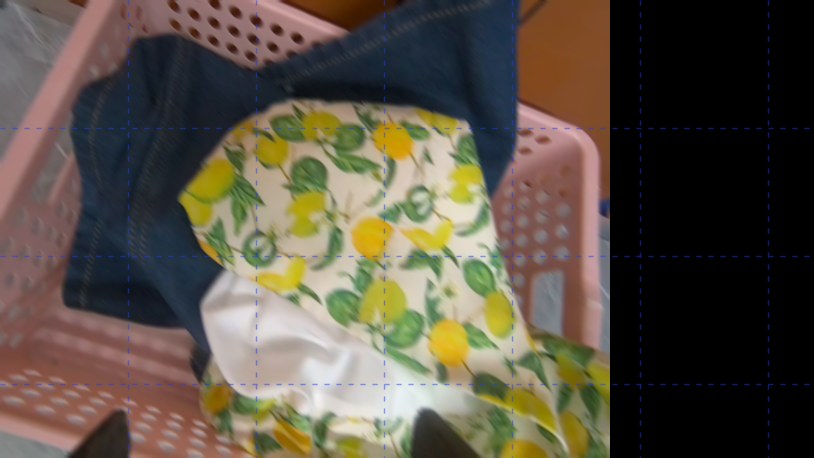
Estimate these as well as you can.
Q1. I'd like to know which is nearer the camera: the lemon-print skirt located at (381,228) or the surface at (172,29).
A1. the lemon-print skirt located at (381,228)

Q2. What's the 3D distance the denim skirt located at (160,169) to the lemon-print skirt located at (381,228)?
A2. approximately 5.0 inches

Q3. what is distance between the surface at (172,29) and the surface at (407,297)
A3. approximately 9.3 inches

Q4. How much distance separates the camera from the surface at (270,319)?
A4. approximately 7.5 inches

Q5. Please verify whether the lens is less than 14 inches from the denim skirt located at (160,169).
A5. yes

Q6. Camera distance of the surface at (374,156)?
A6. approximately 7.7 inches

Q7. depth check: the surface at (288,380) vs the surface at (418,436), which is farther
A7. the surface at (288,380)

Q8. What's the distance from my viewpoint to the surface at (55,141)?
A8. approximately 6.9 inches

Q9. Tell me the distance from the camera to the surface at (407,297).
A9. approximately 7.6 inches

